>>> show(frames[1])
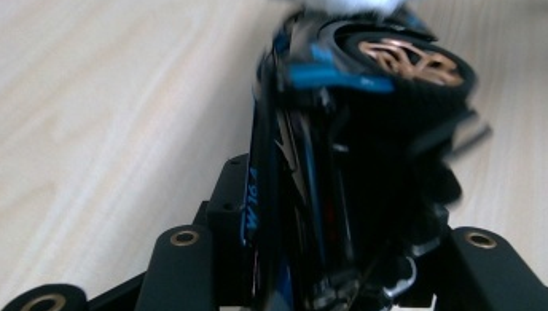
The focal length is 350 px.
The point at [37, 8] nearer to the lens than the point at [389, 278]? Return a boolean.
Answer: false
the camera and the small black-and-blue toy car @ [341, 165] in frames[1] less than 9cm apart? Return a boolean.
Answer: true
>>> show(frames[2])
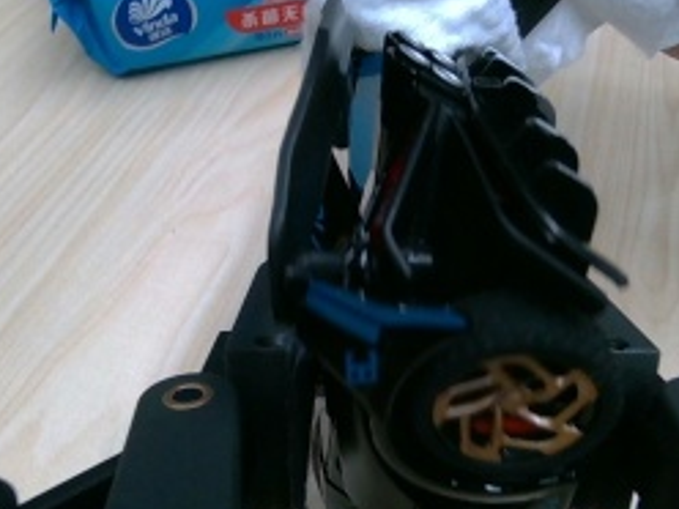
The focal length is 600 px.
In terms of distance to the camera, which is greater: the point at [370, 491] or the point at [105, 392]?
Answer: point at [105, 392]
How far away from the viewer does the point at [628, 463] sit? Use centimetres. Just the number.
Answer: 7.7
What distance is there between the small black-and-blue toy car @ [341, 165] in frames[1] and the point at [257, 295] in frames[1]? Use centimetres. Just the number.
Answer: 3.5
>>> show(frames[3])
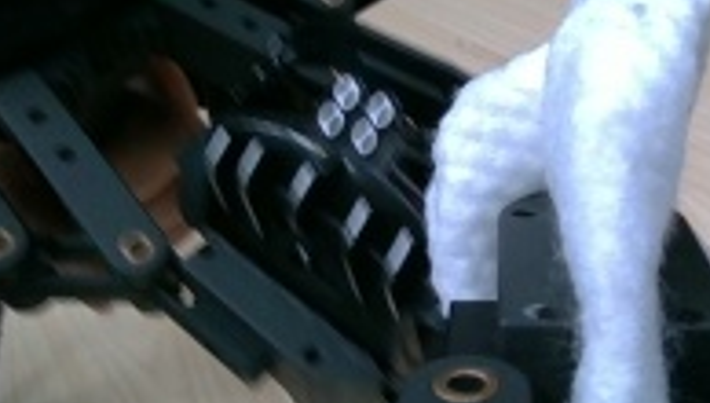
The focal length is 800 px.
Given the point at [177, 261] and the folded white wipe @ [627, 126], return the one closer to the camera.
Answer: folded white wipe @ [627, 126]
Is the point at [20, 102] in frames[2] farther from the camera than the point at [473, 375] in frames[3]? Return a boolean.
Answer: true
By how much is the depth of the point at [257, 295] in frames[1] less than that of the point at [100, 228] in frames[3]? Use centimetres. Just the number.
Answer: 7.0
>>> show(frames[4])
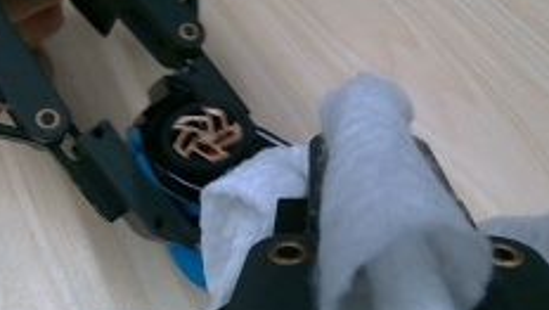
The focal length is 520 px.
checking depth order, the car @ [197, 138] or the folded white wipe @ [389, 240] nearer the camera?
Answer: folded white wipe
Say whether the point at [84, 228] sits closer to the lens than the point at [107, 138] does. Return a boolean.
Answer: false
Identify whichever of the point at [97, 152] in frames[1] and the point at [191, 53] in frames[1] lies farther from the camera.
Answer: point at [191, 53] in frames[1]
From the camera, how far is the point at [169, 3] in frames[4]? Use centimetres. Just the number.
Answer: 14.4
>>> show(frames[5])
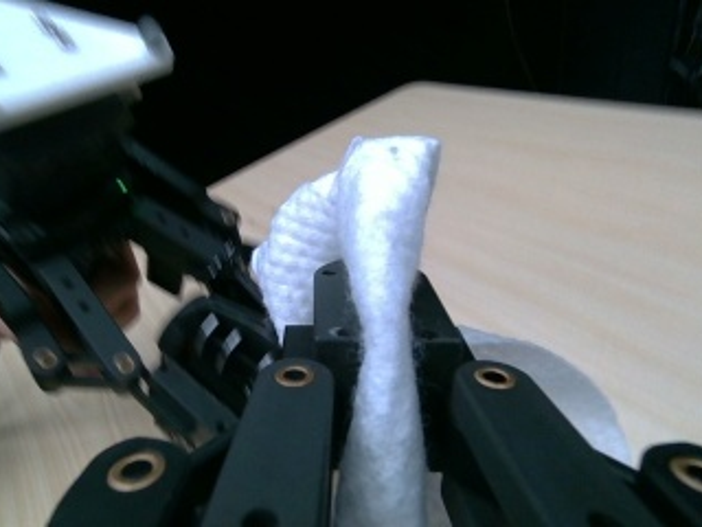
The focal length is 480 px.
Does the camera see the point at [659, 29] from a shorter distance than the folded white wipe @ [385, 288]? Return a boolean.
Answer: false
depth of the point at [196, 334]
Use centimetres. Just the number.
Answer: 15.7
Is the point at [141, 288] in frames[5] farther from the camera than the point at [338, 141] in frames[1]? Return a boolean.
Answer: true
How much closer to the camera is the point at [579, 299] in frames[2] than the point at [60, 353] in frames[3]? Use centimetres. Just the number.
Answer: 31.6
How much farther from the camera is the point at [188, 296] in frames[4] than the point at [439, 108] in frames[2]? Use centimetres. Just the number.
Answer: 9.9
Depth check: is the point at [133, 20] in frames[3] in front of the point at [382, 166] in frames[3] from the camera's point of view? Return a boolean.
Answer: false
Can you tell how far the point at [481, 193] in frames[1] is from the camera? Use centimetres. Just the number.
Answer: 15.8
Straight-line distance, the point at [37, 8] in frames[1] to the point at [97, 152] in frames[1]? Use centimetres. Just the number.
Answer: 11.1
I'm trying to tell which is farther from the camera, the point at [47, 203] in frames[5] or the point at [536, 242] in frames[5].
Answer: point at [536, 242] in frames[5]
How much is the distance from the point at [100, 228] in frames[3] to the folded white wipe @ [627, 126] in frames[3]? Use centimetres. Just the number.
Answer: 9.7
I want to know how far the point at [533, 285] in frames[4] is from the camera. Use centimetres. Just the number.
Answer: 6.5
